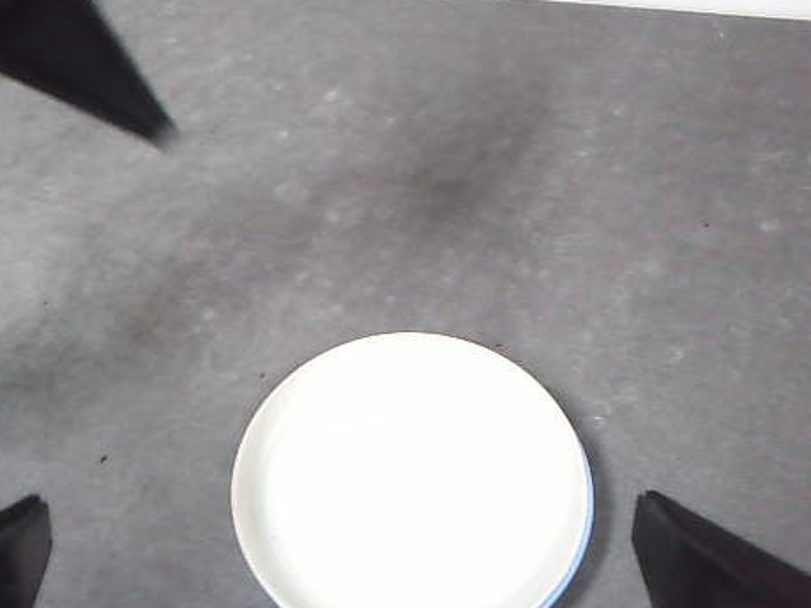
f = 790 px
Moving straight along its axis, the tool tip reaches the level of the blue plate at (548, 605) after 0.223m.
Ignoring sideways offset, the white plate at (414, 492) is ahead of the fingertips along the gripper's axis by 0.306m.
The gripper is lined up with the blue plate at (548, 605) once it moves 0.105m right and 0.206m down.
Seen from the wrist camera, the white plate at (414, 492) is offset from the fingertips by 0.044m right.
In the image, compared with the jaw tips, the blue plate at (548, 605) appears lower.
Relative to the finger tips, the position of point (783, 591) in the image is lower.
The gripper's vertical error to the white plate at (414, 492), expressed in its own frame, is 0.193m down.
